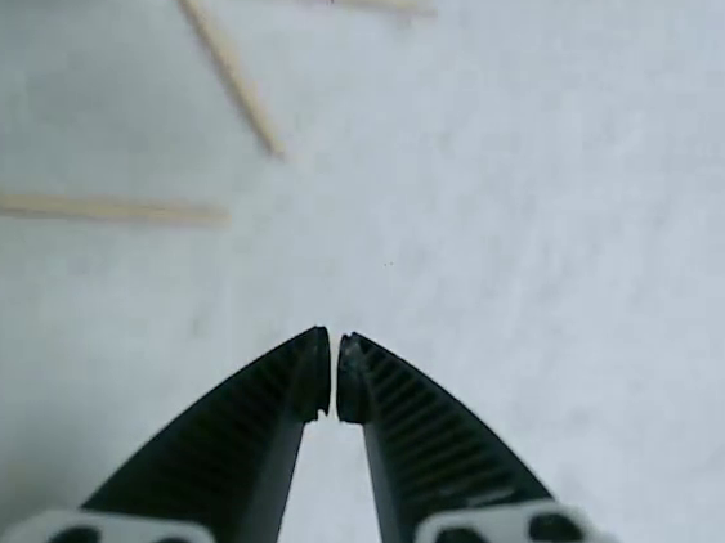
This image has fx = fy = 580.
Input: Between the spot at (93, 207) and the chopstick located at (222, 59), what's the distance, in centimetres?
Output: Estimated: 7.3 centimetres.
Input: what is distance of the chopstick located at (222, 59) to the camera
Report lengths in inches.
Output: Looks like 8.6 inches.
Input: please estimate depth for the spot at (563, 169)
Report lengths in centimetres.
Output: The camera is 23.2 centimetres from the spot at (563, 169).
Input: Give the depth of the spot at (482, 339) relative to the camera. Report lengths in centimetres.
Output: Close to 23.1 centimetres.
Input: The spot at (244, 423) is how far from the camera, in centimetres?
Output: Roughly 10.3 centimetres.
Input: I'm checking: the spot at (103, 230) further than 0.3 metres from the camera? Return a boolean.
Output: false
